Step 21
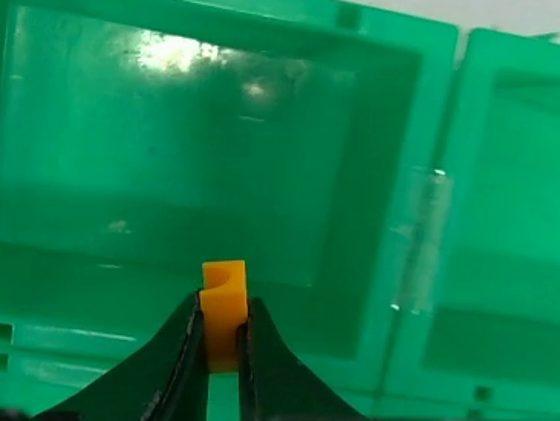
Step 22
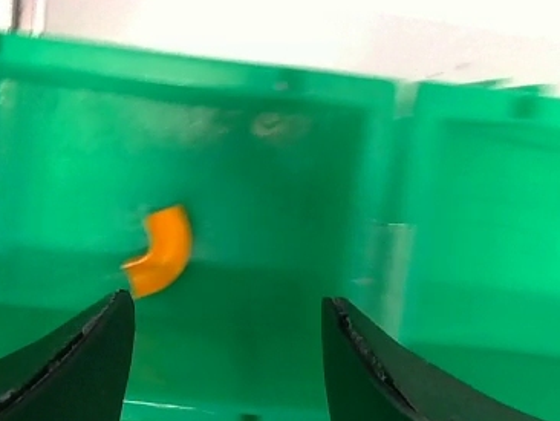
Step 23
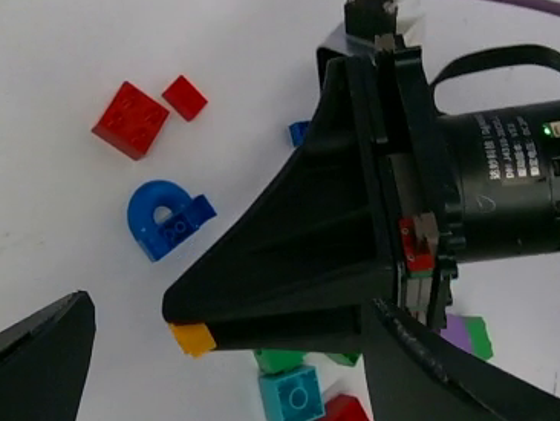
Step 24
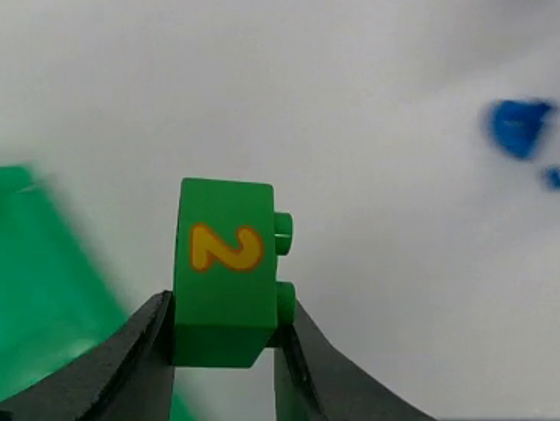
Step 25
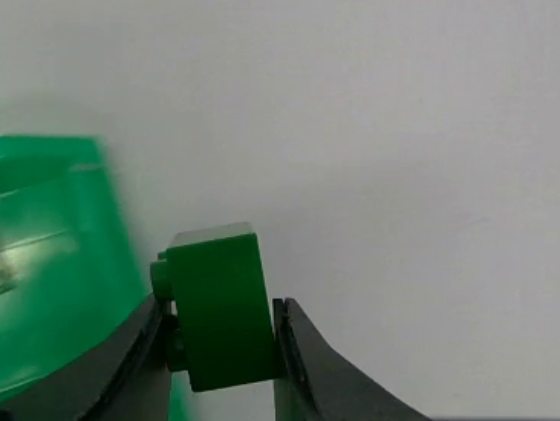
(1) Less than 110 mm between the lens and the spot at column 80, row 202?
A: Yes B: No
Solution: B
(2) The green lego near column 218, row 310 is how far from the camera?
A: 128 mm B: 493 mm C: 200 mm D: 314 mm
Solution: A
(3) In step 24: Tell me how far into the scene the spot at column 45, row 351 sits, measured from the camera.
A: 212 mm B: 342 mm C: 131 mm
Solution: B
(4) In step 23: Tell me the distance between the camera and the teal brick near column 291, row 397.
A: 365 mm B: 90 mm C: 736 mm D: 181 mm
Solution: A
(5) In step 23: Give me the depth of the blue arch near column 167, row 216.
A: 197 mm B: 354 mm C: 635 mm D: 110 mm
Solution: B
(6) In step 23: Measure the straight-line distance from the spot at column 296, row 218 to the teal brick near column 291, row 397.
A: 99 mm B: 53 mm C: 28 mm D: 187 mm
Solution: D
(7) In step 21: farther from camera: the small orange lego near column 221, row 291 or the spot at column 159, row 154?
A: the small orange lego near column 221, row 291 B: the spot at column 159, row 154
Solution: B
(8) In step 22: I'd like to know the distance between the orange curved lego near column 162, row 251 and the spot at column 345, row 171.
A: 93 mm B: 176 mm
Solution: A
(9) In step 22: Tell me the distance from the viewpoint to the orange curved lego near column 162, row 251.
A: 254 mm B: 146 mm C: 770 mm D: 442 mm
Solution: A
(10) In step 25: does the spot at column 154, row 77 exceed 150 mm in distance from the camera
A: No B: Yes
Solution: B
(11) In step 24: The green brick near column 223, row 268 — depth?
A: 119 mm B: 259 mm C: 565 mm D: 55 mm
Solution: A
